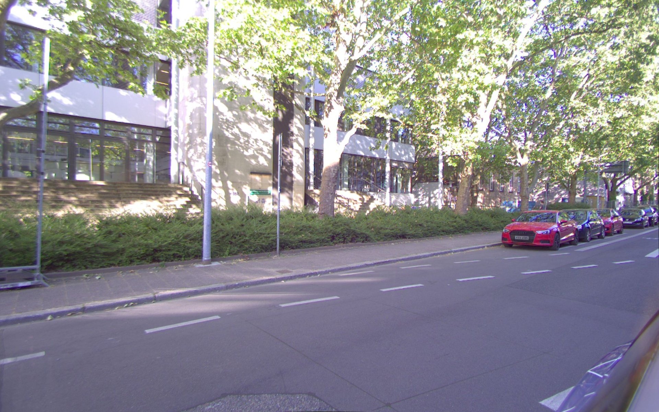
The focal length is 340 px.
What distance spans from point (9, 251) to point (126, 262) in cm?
186

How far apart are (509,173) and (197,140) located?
4290 centimetres

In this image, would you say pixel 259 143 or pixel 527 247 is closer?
pixel 527 247

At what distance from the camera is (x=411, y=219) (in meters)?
14.5

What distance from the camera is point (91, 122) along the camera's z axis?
69.0 ft

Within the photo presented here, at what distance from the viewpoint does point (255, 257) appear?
29.0 ft

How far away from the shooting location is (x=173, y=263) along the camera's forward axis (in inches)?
302

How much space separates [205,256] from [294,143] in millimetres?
12425

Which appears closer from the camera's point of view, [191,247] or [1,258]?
[1,258]

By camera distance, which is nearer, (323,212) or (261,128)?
(323,212)

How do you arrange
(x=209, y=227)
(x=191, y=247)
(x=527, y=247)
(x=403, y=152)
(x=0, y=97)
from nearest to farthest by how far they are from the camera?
1. (x=191, y=247)
2. (x=209, y=227)
3. (x=527, y=247)
4. (x=0, y=97)
5. (x=403, y=152)

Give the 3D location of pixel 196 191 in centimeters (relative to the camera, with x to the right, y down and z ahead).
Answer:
(-624, -52, 1656)

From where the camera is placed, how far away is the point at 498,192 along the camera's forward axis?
52913mm

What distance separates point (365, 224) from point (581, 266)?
6.76 metres

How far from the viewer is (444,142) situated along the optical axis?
58.0 feet

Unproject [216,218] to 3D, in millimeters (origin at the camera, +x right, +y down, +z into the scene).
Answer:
(-2995, 424, 9358)

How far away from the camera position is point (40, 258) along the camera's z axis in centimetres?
590

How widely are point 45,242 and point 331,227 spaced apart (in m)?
7.03

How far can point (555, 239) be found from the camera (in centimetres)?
1193

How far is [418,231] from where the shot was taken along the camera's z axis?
541 inches

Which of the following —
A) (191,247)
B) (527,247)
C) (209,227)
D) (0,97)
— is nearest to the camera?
(191,247)

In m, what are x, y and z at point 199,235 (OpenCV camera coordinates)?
(-3.14, 0.81, 8.55)

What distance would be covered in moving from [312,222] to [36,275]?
690 cm
